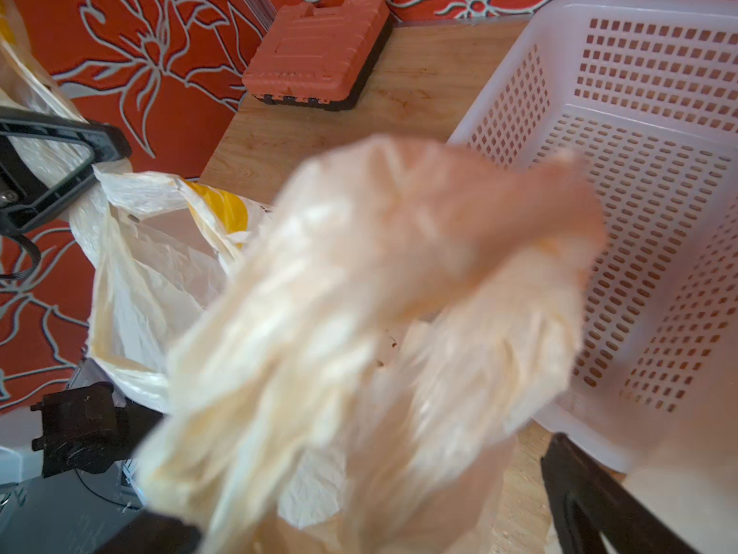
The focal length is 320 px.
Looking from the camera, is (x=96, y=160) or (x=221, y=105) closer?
(x=96, y=160)

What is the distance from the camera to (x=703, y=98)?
0.296 m

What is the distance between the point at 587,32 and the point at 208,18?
0.730 metres

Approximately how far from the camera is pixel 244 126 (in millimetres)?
706

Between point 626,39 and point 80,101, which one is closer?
point 626,39

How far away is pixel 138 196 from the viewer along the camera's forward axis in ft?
0.641

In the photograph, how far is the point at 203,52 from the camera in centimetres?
70.9

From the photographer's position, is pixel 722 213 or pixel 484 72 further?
pixel 484 72

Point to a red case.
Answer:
(317,47)

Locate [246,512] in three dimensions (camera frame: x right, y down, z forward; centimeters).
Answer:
(-2.6, 4.7, 7.2)

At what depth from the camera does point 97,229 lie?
0.211 metres

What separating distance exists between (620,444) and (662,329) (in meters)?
0.126

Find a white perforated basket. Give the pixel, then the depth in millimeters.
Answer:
[690,166], 300 millimeters

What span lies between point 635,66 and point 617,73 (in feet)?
0.056

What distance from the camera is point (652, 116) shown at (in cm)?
32.9

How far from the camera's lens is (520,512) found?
0.289 meters

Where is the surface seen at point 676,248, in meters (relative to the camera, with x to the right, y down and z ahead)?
(0.293, -0.025, 0.281)

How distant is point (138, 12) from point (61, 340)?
0.597m

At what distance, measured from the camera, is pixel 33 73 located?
0.630 feet
